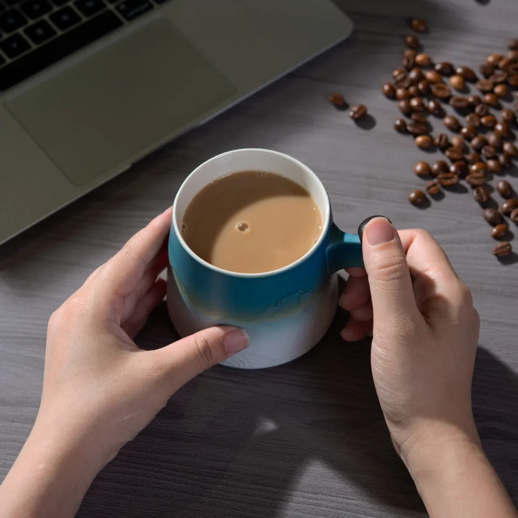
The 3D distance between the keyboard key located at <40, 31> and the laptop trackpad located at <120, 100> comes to 6.4 cm.
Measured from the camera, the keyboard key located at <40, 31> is 56.0 cm away.
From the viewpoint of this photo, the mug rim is 41.3 cm away.
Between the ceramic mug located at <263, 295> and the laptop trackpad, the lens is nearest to the ceramic mug.
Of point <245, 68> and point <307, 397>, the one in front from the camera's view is point <307, 397>.
